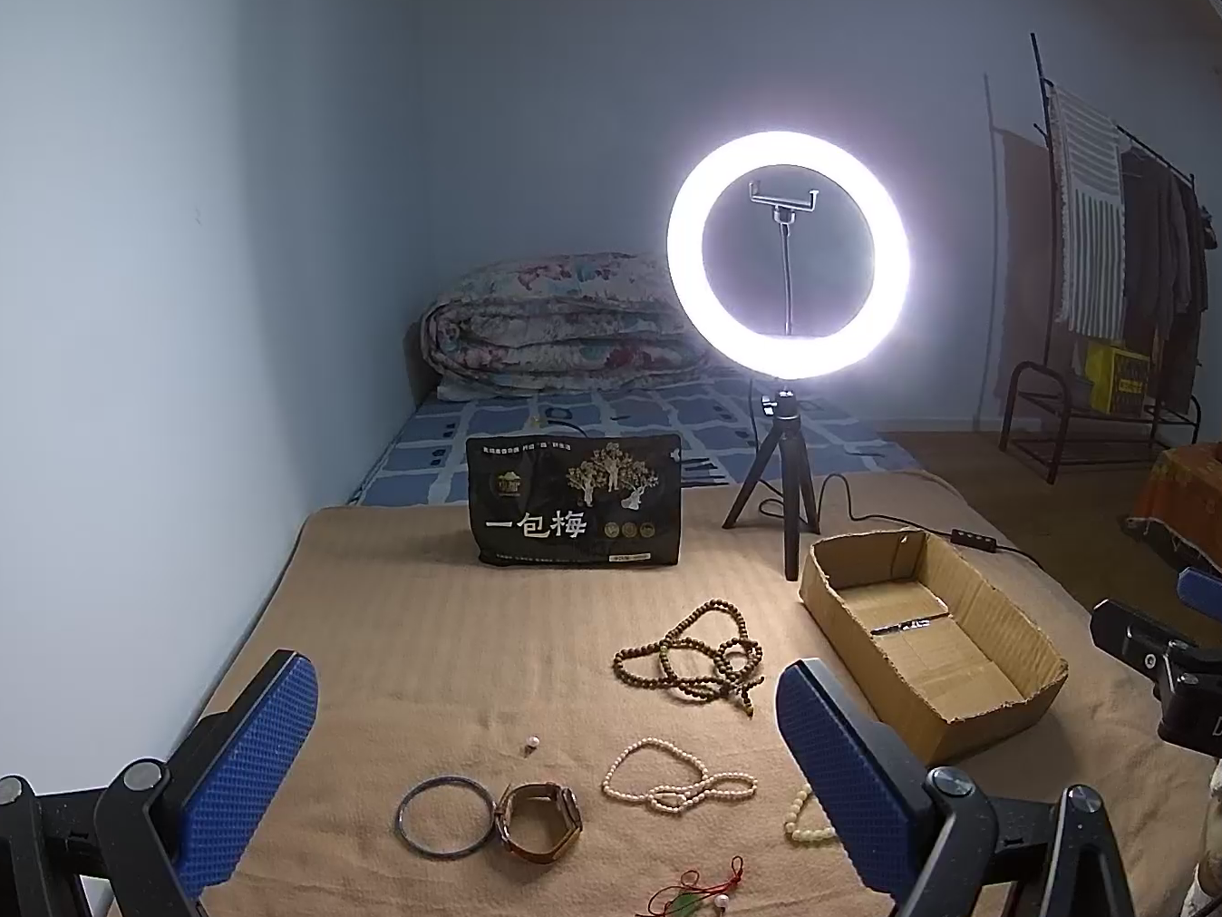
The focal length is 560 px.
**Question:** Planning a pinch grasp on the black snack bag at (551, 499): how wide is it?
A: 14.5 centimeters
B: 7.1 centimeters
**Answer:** A

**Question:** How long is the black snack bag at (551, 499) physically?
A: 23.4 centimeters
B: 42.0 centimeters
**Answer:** A

